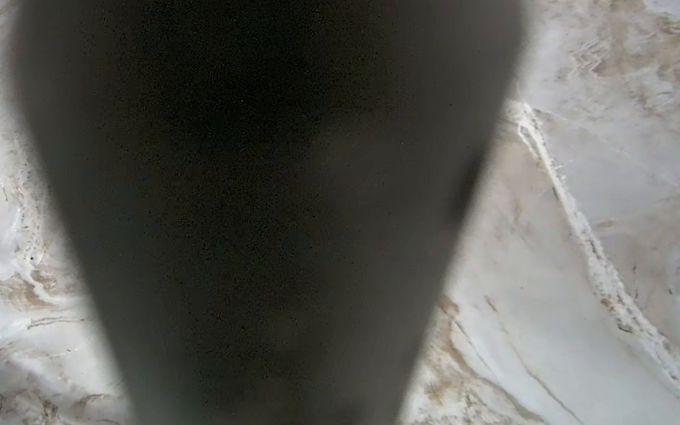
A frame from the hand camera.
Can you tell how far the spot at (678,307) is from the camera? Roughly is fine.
It's roughly 0.22m from the lens.
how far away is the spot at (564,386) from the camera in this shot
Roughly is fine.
The camera is 0.22m from the spot at (564,386).
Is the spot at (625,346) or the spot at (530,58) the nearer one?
Should be the spot at (625,346).
